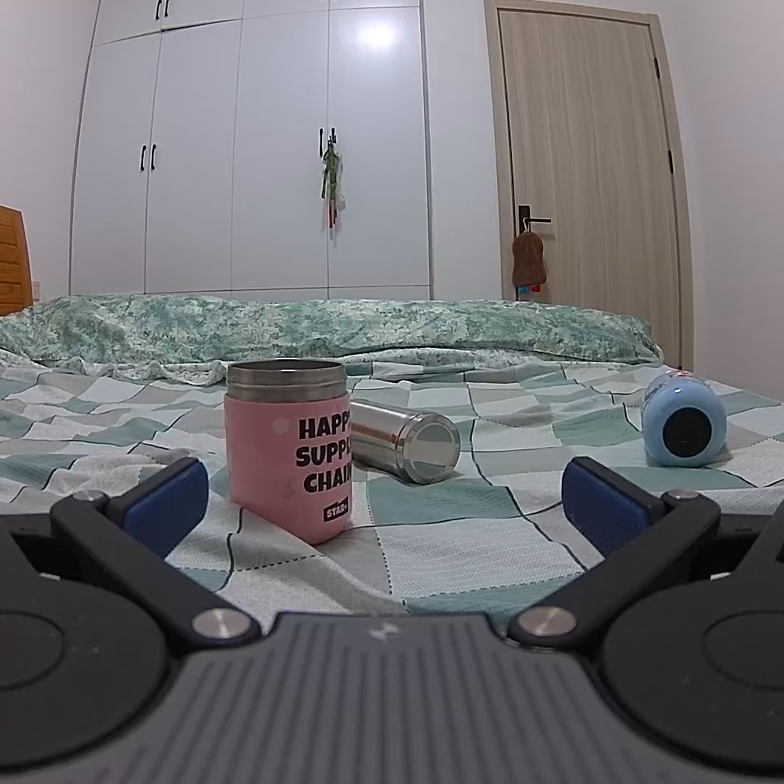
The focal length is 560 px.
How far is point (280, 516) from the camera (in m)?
0.32
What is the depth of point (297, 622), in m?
0.06
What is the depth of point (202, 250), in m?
2.37
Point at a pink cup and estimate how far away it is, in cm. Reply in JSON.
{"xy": [287, 420], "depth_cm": 32.0}
